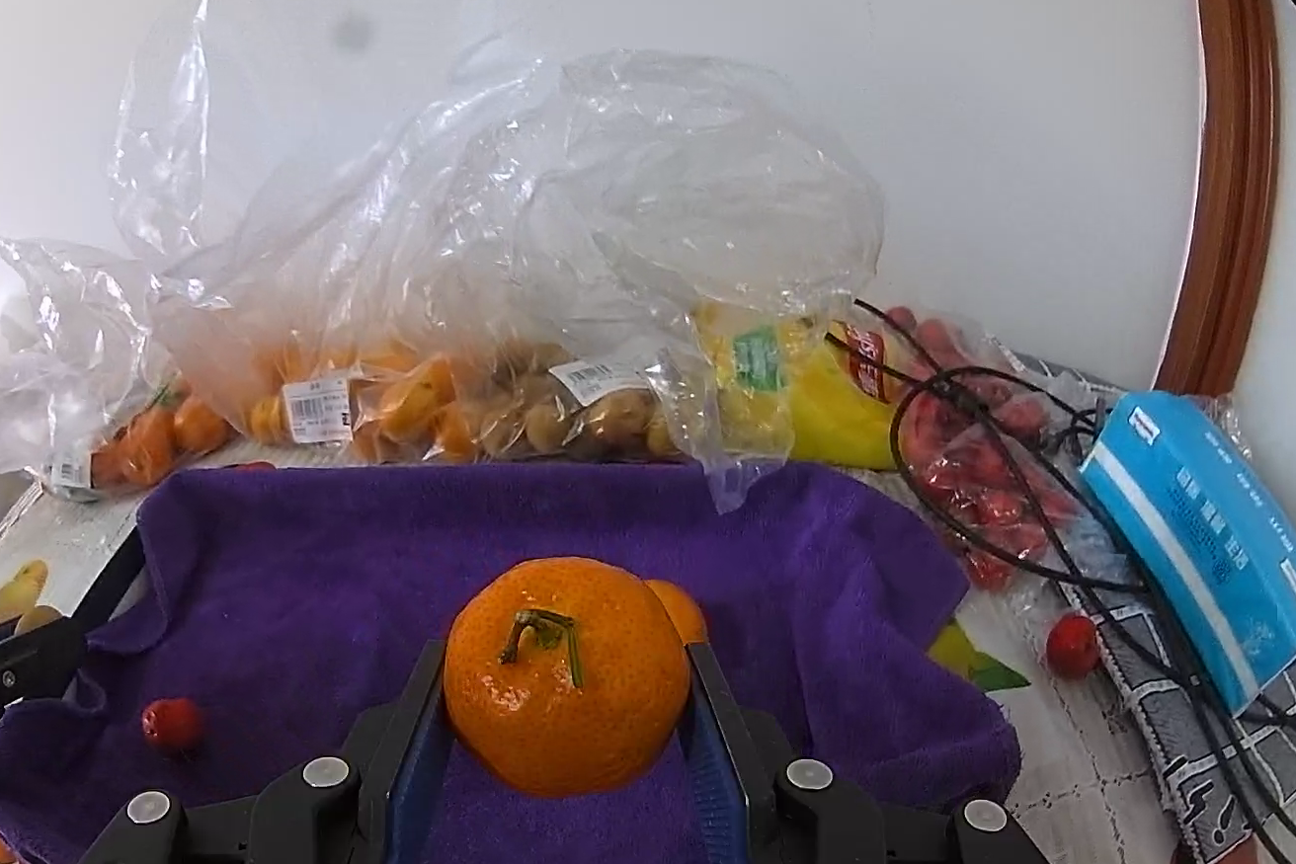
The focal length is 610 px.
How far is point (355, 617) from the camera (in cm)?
24.0
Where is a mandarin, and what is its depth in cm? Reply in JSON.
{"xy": [564, 679], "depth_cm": 9.3}
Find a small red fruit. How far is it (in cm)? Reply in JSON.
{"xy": [1075, 640], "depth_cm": 17.8}
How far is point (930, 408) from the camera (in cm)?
26.2
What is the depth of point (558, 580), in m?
0.107
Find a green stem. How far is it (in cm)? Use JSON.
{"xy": [553, 626], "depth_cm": 9.9}
